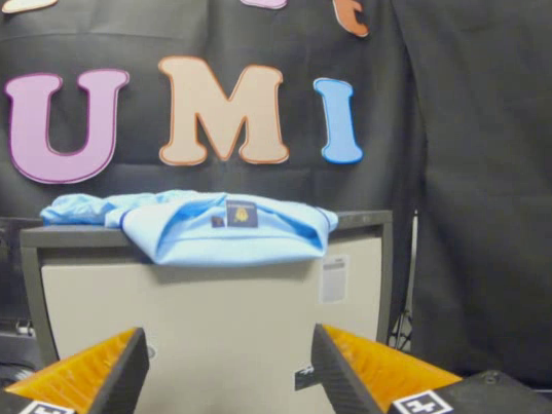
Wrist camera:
deeper object, the spot at column 180, row 237 vs the spot at column 282, row 73:
The spot at column 282, row 73
the spot at column 336, row 260 depth estimate:
33 centimeters
the folded light blue cotton shirt at column 198, row 223 depth:
26 centimeters
the spot at column 25, row 95/the spot at column 156, row 45 closer to camera:
The spot at column 25, row 95
real distance the spot at column 180, row 237 to the folded light blue cotton shirt at column 198, row 223:
2 centimeters
